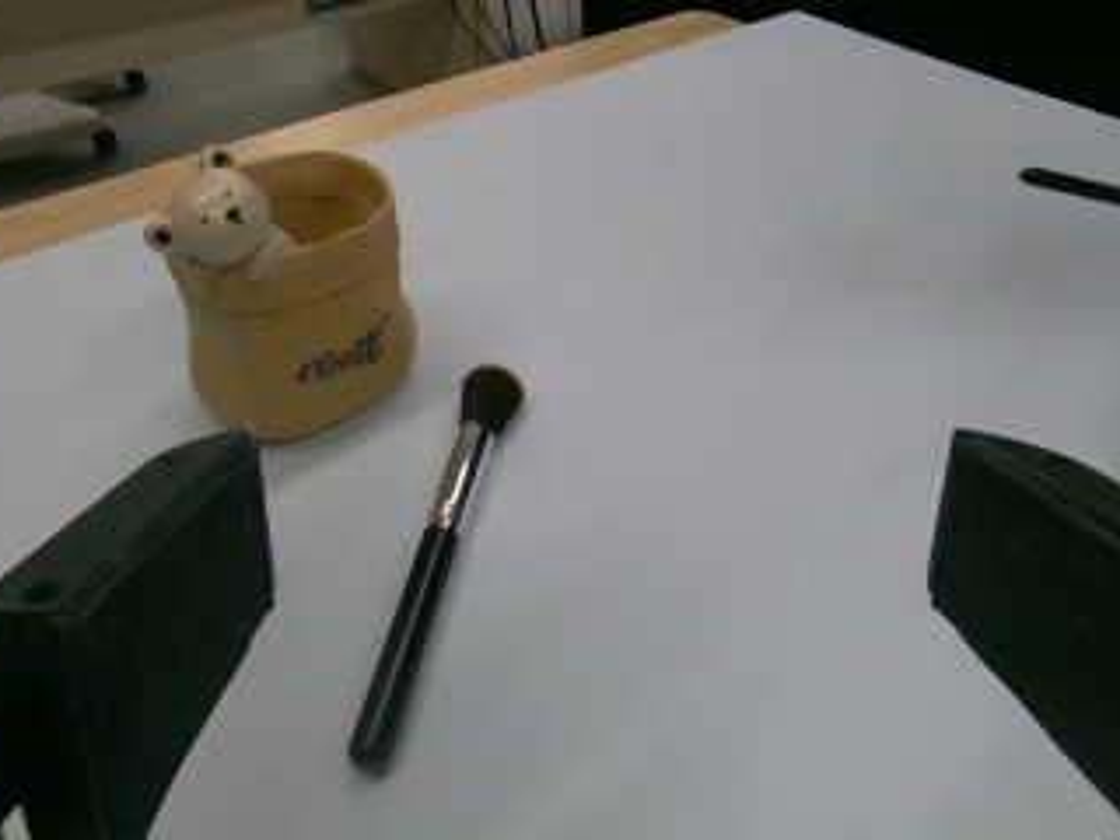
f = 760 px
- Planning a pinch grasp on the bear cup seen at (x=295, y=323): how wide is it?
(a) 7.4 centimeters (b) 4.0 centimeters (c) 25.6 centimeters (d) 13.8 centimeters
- a
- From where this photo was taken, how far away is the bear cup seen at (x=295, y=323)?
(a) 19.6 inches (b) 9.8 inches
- b
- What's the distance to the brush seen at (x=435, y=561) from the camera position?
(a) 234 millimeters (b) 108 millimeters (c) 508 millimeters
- a
